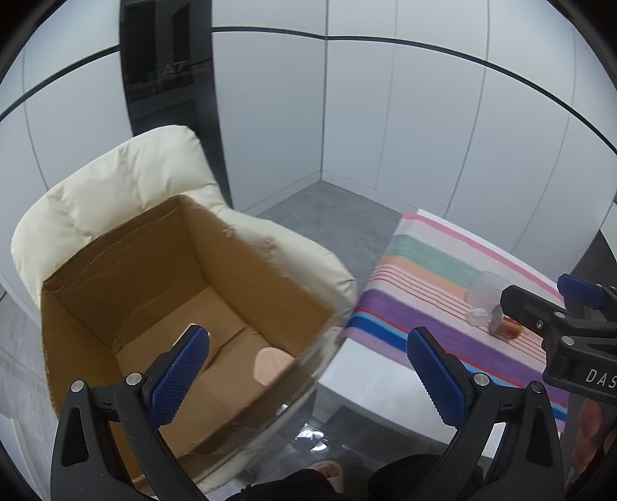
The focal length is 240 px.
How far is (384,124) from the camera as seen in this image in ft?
3.66

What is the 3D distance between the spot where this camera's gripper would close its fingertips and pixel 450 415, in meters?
0.09

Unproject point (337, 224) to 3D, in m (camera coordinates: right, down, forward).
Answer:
(0.167, -0.195, 1.295)

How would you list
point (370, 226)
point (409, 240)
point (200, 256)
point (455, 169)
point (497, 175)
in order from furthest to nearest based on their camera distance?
point (370, 226) → point (455, 169) → point (497, 175) → point (409, 240) → point (200, 256)

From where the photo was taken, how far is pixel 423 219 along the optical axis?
57.9 cm

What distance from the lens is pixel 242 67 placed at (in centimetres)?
74.5

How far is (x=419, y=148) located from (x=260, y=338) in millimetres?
1212

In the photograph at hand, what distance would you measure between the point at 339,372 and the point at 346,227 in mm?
1036

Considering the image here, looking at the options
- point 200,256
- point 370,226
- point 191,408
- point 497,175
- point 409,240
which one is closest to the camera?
point 191,408

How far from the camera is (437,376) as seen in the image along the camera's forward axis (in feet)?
0.24

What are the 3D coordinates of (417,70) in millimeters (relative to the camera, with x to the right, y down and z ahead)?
(547, -938, 790)

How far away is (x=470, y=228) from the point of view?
110.8 cm

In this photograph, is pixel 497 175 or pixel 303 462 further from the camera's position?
pixel 497 175

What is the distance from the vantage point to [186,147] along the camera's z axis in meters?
0.43

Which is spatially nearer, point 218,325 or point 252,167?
point 218,325

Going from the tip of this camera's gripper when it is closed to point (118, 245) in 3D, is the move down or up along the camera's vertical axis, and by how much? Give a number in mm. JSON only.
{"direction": "up", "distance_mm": 57}

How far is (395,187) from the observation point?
4.306ft

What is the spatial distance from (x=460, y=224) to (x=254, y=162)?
118.5 centimetres

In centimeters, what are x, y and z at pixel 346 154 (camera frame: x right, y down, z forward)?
(25.7, -68.1, 140.4)

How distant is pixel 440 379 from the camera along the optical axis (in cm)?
7.2

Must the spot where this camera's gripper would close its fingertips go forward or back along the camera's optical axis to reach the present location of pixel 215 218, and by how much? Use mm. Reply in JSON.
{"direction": "forward", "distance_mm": 134}

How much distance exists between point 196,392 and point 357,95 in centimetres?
147.4

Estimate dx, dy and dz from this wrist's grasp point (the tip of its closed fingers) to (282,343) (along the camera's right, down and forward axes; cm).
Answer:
(-3.6, 8.7, 20.1)

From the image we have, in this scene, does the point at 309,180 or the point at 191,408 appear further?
the point at 309,180

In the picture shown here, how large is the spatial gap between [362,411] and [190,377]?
29.2cm

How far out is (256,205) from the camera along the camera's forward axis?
130.4 cm

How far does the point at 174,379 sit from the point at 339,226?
125.4 cm
